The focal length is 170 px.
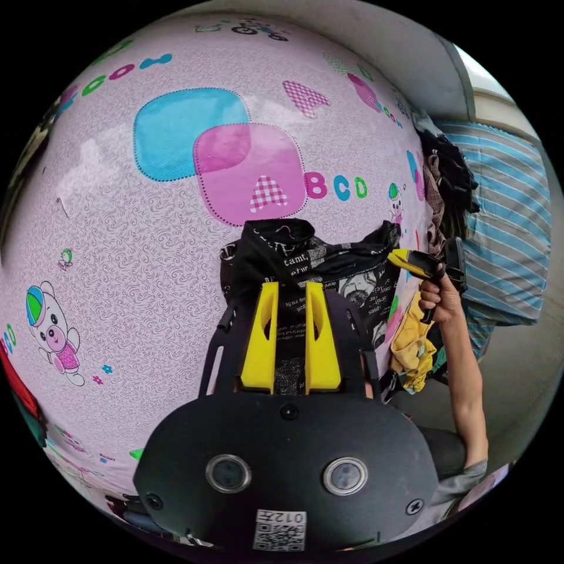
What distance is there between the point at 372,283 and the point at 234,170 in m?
0.343

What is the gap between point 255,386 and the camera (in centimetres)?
6.2

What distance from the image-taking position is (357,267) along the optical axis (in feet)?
0.998

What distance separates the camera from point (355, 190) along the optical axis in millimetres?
286

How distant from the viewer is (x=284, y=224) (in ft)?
0.649

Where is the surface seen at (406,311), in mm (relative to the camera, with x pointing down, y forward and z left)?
(108, 628, -557)

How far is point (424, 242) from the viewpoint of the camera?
1.987ft

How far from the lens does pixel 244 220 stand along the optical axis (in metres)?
0.196

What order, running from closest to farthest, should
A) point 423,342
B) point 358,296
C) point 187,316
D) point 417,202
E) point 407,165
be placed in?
point 187,316, point 358,296, point 407,165, point 417,202, point 423,342

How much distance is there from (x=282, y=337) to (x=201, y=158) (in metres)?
0.265

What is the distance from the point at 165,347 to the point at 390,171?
2.100 feet

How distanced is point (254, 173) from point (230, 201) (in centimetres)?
5.1

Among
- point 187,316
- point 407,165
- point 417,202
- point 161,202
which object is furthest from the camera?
point 417,202

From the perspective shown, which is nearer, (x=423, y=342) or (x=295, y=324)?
(x=295, y=324)

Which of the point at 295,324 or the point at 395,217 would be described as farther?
the point at 395,217

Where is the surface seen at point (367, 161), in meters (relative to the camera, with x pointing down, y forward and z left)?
(-0.291, 0.289, -0.193)

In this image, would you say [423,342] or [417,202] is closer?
[417,202]

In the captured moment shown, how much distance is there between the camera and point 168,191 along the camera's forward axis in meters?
0.141

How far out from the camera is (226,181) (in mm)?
171

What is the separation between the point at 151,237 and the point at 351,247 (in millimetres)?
310

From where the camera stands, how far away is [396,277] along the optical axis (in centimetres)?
40.5

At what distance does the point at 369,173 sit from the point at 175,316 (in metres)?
0.462

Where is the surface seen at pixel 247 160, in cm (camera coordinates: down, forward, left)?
(-16.4, 17.5, 4.7)
